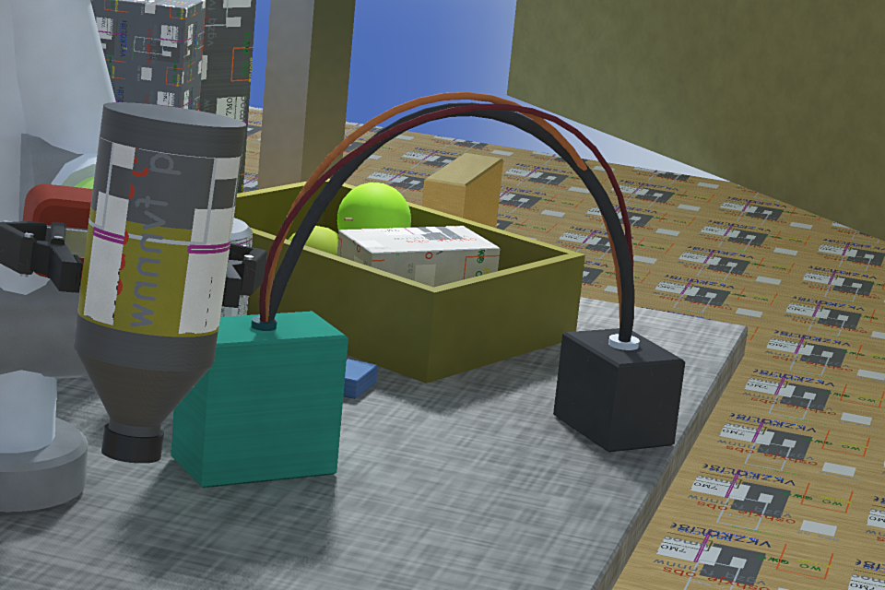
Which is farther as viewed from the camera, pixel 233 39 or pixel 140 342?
pixel 233 39

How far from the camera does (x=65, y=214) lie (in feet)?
3.670

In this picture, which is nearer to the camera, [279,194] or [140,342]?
[140,342]

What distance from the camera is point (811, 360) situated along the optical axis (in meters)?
4.574

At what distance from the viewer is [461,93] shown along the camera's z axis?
1375mm

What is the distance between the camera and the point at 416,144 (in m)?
6.312

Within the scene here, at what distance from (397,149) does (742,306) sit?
1.600 meters

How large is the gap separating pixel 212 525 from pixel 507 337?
44.1cm

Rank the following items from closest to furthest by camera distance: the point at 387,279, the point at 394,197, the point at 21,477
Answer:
the point at 21,477, the point at 387,279, the point at 394,197

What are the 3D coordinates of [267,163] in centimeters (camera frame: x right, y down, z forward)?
(-30.0, -22.6, 356.2)

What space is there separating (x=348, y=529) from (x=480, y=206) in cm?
308.7

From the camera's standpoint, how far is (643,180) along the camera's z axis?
6.133 meters

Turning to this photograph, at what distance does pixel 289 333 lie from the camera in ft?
4.572

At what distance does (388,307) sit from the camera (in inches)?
64.79

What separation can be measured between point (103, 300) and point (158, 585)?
0.288 meters

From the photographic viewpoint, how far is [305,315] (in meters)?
1.434

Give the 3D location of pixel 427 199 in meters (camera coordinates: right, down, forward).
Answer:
(-0.031, -0.197, 4.291)
